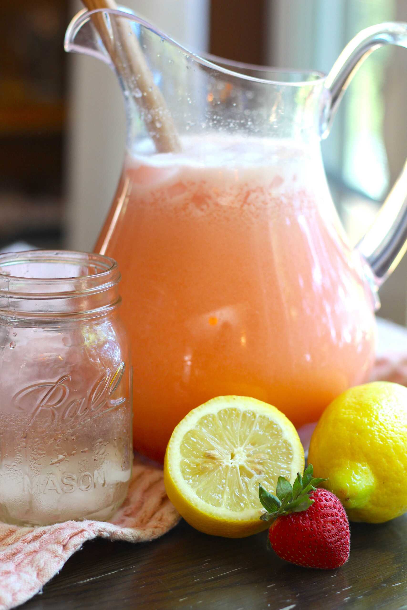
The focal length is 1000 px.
The strawberry leaves are at a depth of 42.0 centimeters.
The distance from the camera to the halved lemon at (229, 463) comes out to 44.6 centimeters.
The distance from the camera to the red strawberry comes out to 41.3 centimeters.
